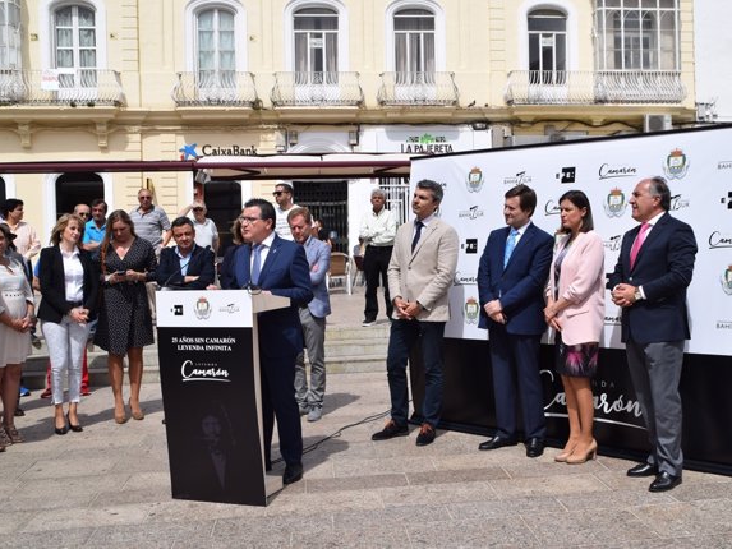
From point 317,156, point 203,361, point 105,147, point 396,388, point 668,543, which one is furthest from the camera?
point 105,147

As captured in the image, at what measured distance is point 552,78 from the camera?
75.6 feet

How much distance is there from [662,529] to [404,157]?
36.8ft

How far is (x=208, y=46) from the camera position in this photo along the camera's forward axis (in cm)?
2269

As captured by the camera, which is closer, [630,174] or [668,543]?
[668,543]

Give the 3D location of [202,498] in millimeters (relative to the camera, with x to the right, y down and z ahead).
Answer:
(-1041, 1429, 5474)

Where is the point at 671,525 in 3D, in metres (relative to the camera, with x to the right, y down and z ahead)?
(1.73, 1.43, 4.79)

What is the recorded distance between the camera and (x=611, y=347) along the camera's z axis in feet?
20.7

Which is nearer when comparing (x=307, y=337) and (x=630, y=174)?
(x=630, y=174)

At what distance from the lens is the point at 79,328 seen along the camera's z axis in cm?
788

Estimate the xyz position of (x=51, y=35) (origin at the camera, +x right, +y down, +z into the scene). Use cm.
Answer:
(-816, -623, 2247)

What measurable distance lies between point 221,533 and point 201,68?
19332 mm

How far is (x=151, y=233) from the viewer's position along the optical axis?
1168cm

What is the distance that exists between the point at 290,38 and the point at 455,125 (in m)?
4.95

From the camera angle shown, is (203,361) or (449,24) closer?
(203,361)

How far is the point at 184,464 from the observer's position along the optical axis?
5.49 metres

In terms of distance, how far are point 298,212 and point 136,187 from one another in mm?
16105

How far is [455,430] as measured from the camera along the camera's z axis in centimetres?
731

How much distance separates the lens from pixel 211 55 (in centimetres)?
2271

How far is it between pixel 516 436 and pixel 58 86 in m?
18.8

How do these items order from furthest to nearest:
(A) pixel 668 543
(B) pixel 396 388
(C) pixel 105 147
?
(C) pixel 105 147, (B) pixel 396 388, (A) pixel 668 543

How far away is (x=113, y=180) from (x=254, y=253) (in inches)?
714

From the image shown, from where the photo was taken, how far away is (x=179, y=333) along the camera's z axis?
5443 millimetres
